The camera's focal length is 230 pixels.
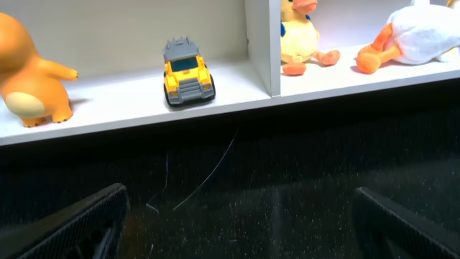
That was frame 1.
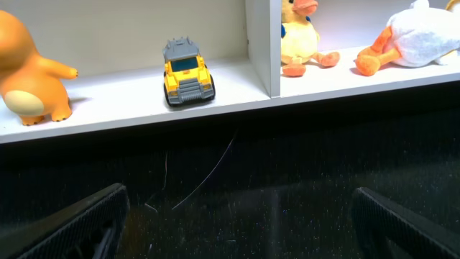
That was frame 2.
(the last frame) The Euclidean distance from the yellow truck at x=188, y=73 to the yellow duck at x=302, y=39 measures 18 cm.
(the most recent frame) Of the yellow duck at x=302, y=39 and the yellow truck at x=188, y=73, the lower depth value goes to the yellow truck.
